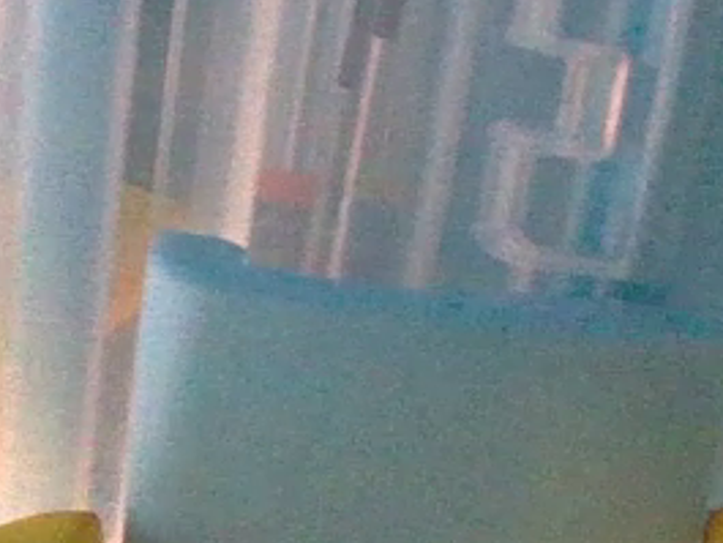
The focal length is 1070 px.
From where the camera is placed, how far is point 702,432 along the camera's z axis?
89 millimetres

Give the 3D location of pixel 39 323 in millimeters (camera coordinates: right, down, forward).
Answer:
(-29, 5, 98)

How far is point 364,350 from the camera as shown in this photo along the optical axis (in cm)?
8.5

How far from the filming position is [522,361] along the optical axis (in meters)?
0.084

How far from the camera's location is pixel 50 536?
8.7cm

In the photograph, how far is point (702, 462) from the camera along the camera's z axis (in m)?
0.090

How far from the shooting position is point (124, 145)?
0.092m

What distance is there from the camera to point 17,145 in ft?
0.306

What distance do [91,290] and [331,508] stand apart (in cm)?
2.9

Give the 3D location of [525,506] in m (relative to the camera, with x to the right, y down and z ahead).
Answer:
(0.013, 0.019, 0.087)

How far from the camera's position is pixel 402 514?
0.087 m

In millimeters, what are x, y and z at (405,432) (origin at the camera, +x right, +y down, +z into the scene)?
(3, 12, 85)

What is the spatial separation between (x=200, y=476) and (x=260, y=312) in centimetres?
1.4

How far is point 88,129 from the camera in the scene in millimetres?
92
